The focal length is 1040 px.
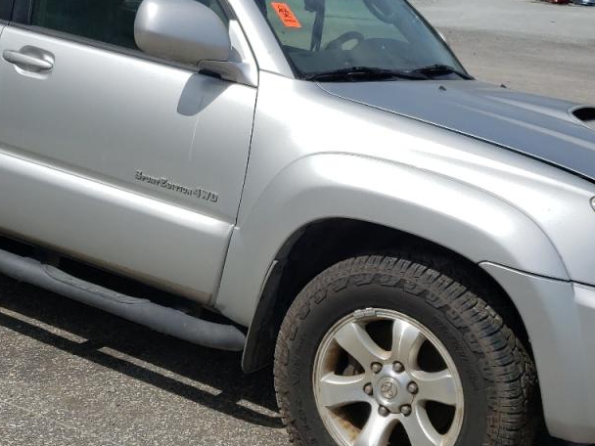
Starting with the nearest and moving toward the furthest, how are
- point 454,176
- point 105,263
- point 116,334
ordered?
point 454,176 → point 105,263 → point 116,334

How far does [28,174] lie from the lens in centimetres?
382

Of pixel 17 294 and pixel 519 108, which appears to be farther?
pixel 17 294

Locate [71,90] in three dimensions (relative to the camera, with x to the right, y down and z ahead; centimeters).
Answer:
(-82, -48, 372)

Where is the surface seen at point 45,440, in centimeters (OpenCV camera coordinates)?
(-85, 73, 347)

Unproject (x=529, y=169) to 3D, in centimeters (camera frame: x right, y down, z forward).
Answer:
(67, -15, 300)

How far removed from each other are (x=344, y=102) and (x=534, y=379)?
3.43 ft

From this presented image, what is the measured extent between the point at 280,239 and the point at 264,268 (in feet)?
0.41

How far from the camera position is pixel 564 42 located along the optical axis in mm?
28970

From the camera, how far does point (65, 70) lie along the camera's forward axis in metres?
3.74

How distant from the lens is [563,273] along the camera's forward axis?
2878 millimetres

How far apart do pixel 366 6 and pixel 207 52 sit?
3.83ft

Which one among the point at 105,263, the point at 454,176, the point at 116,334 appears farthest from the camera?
the point at 116,334

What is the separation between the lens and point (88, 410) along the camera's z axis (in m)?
3.73

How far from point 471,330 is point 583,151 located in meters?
0.71

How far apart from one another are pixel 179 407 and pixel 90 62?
1308mm

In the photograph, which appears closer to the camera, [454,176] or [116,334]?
[454,176]

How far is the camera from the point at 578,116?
3.83m

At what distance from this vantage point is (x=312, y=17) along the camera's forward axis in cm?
389

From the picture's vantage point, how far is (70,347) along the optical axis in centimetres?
426

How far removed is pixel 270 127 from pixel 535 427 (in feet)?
4.06

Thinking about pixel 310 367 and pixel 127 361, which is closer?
pixel 310 367

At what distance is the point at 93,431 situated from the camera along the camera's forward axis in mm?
3567
